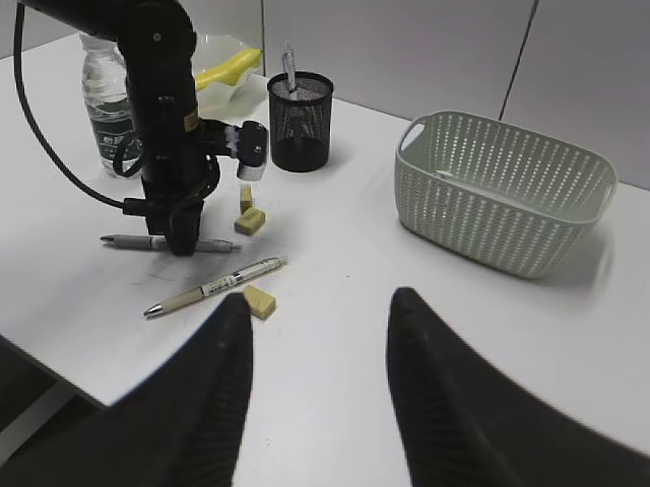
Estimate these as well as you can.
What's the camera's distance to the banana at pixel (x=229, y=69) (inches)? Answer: 29.5
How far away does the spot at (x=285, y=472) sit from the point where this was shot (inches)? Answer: 14.0
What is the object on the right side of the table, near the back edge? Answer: It is a pale grey-green plastic basket.
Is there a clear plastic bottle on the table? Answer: Yes, there is a clear plastic bottle on the table.
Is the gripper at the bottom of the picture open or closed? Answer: The gripper is open, with a gap between its two fingers.
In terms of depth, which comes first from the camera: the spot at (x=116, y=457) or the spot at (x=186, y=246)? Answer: spot at (x=116, y=457)
